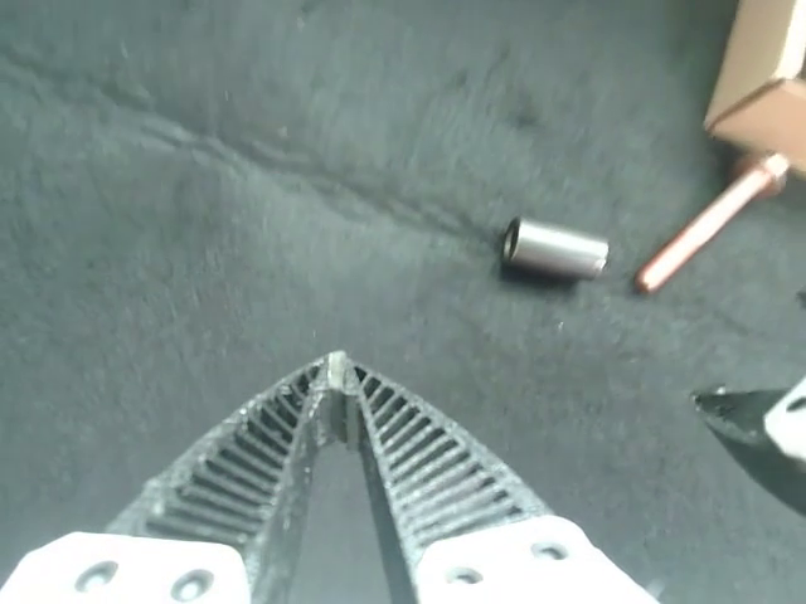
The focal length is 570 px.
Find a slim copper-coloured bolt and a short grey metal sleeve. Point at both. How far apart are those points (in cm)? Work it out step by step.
Slim copper-coloured bolt: pixel (705, 239), depth: about 21.1 cm
Short grey metal sleeve: pixel (554, 247), depth: about 20.0 cm
Difference in the image plane: about 5.8 cm
Depth difference = 21.1 - 20.0 = 1.1 cm
Total distance = sqrt(difference in the image plane^2 + depth difference^2) = sqrt(5.8^2 + 1.1^2) = 5.9 cm
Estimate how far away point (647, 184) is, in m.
0.222
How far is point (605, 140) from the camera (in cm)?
22.3
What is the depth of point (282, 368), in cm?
19.3
